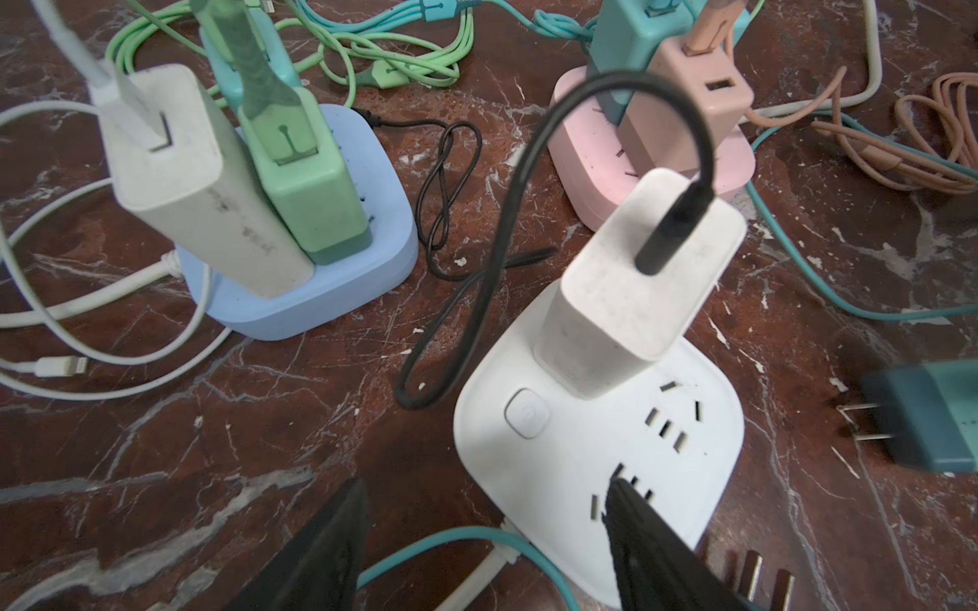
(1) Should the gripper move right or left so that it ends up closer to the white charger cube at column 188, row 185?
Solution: left
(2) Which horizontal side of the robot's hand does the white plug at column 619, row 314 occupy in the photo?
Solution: right
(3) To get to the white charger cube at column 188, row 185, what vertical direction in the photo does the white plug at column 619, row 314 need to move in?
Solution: up
